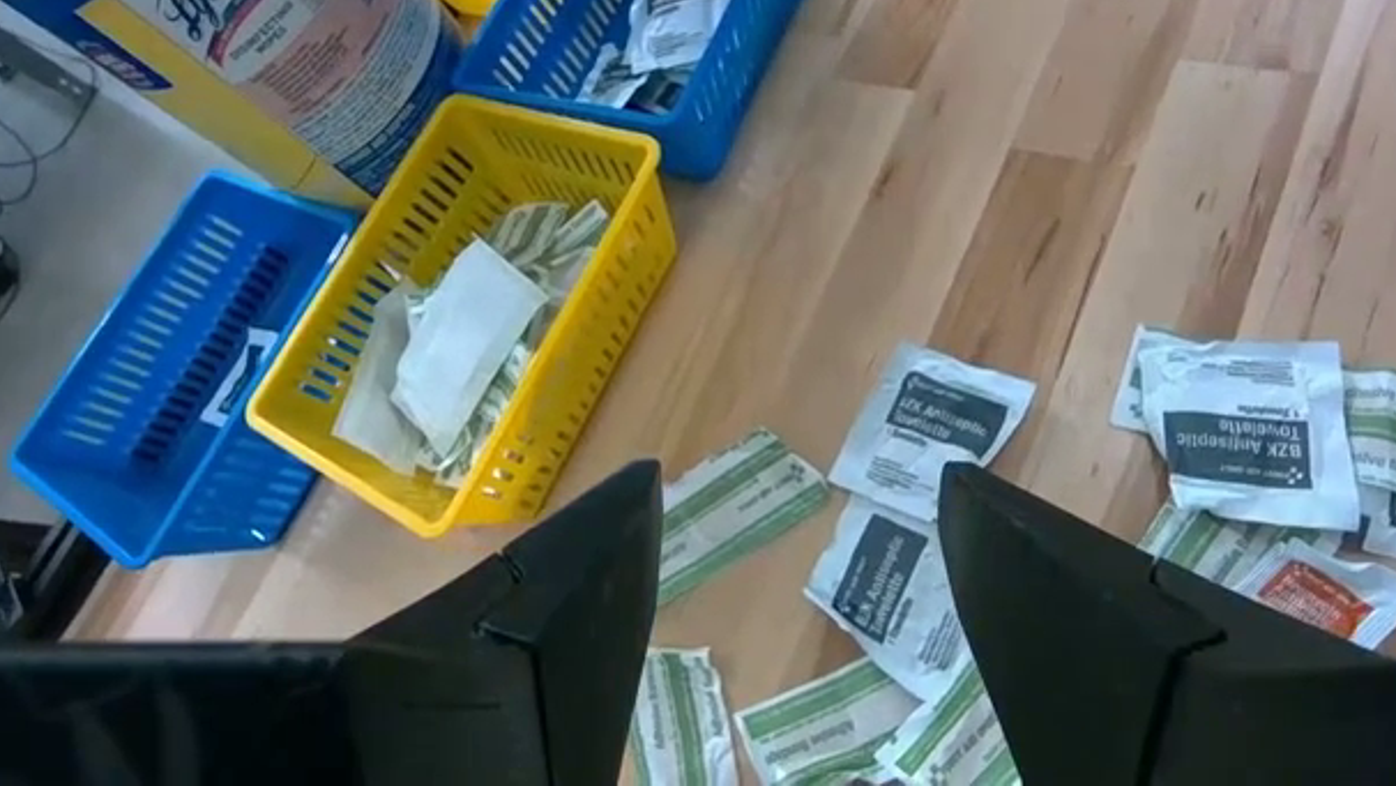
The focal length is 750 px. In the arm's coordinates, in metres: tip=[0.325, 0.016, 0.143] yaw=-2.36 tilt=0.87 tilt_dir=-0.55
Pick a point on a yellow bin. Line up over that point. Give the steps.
Yellow bin: at (496, 155)
Going straight down, the gripper lands at: (893, 642)
Error right in the image ~ -0.146 m
Error up in the image ~ 0.200 m
Image right, in the arm's axes = (cos(yaw), sin(yaw)) = (cos(-2.36), sin(-2.36)) = (-0.710, -0.704)
Image up, in the arm's axes = (-sin(yaw), cos(yaw)) = (0.704, -0.710)
Move = error right * image right + error up * image up = -0.146 * (-0.710, -0.704) + 0.200 * (0.704, -0.710) = (0.244, -0.039) m
Goal = tip + move = (0.325, 0.016) + (0.244, -0.039) = (0.569, -0.023) m
Length of the move = sqrt(0.244**2 + (-0.039)**2) = 0.247 m
Lined up before moving (within 0.02 m)? 0.247 >= 0.02, so no
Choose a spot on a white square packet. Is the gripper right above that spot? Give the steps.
White square packet: at (943, 413)
Going straight down, the gripper lands at: (893, 642)
Error right in the image ~ 0.024 m
Error up in the image ~ 0.071 m
Image right, in the arm's axes = (cos(yaw), sin(yaw)) = (cos(-2.36), sin(-2.36)) = (-0.710, -0.704)
Image up, in the arm's axes = (-sin(yaw), cos(yaw)) = (0.704, -0.710)
Move = error right * image right + error up * image up = 0.024 * (-0.710, -0.704) + 0.071 * (0.704, -0.710) = (0.033, -0.067) m
Goal = tip + move = (0.325, 0.016) + (0.033, -0.067) = (0.358, -0.051) m
Length of the move = sqrt(0.033**2 + (-0.067)**2) = 0.075 m
Lined up (within 0.02 m)? 0.075 >= 0.02, so no
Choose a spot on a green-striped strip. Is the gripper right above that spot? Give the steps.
Green-striped strip: at (860, 681)
Going straight down, the gripper lands at: (893, 642)
Error right in the image ~ -0.011 m
Error up in the image ~ -0.010 m
Image right, in the arm's axes = (cos(yaw), sin(yaw)) = (cos(-2.36), sin(-2.36)) = (-0.710, -0.704)
Image up, in the arm's axes = (-sin(yaw), cos(yaw)) = (0.704, -0.710)
Move = error right * image right + error up * image up = -0.011 * (-0.710, -0.704) + (-0.010) * (0.704, -0.710) = (0.001, 0.015) m
Goal = tip + move = (0.325, 0.016) + (0.001, 0.015) = (0.326, 0.031) m
Length of the move = sqrt(0.001**2 + 0.015**2) = 0.015 m
Lined up (within 0.02 m)? 0.015 < 0.02, so yes
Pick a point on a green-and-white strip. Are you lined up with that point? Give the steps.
Green-and-white strip: at (754, 489)
Going straight down, the gripper lands at: (893, 642)
Error right in the image ~ -0.042 m
Error up in the image ~ 0.051 m
Image right, in the arm's axes = (cos(yaw), sin(yaw)) = (cos(-2.36), sin(-2.36)) = (-0.710, -0.704)
Image up, in the arm's axes = (-sin(yaw), cos(yaw)) = (0.704, -0.710)
Move = error right * image right + error up * image up = -0.042 * (-0.710, -0.704) + 0.051 * (0.704, -0.710) = (0.066, -0.007) m
Goal = tip + move = (0.325, 0.016) + (0.066, -0.007) = (0.391, 0.009) m
Length of the move = sqrt(0.066**2 + (-0.007)**2) = 0.066 m
Lined up (within 0.02 m)? 0.066 >= 0.02, so no
